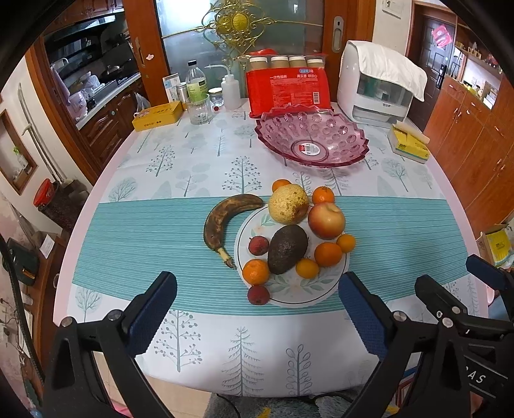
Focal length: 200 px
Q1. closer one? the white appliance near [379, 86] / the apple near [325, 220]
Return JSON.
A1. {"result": "apple"}

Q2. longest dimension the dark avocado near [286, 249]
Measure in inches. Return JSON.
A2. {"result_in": 3.1}

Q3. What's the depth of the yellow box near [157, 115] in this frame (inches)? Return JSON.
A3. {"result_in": 22.5}

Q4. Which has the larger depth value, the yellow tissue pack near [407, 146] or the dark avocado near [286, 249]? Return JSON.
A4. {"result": "yellow tissue pack"}

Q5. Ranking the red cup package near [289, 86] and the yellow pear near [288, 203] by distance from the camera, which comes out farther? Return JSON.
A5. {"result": "red cup package"}

